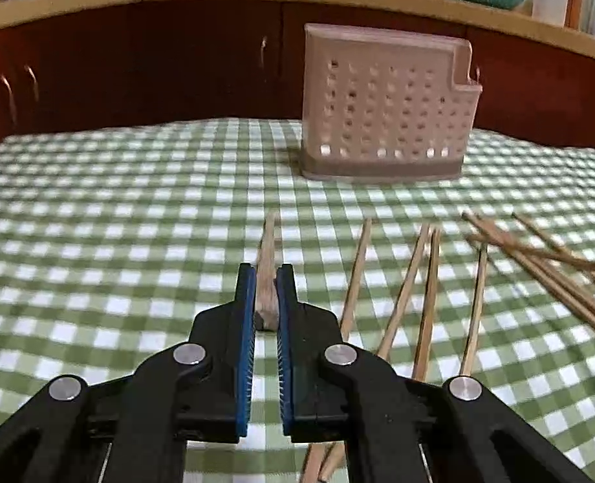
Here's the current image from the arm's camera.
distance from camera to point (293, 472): 16.8 cm
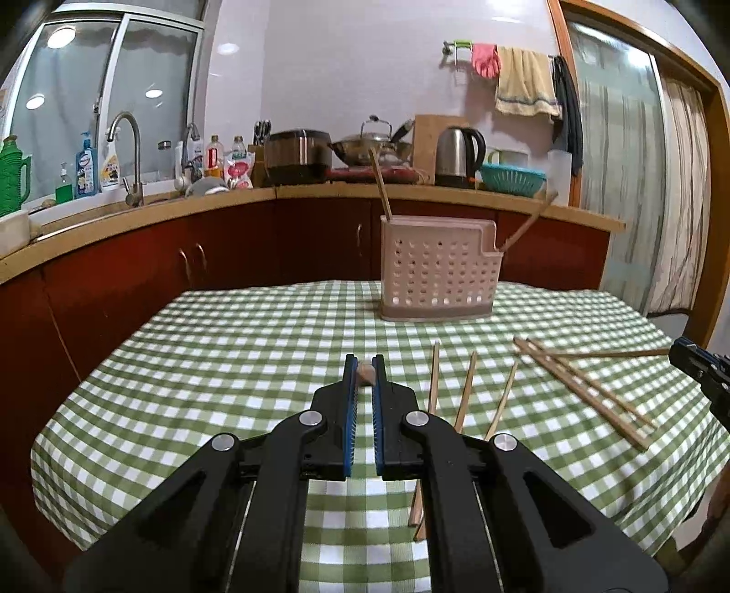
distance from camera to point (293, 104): 130.8 cm
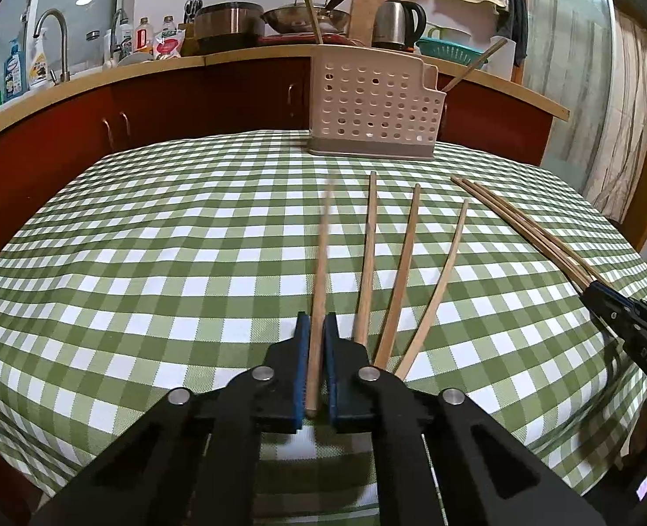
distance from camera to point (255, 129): 77.7 cm
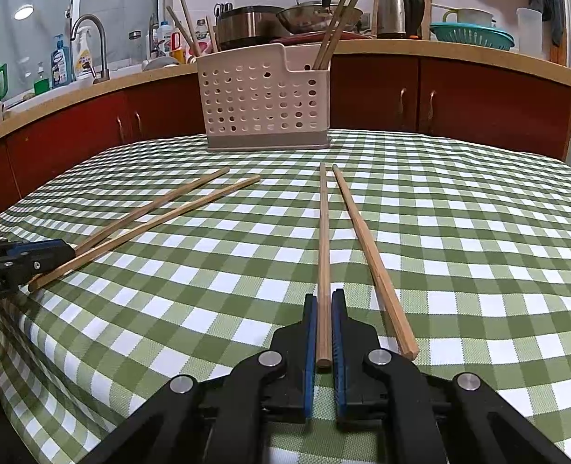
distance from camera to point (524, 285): 12.0 cm
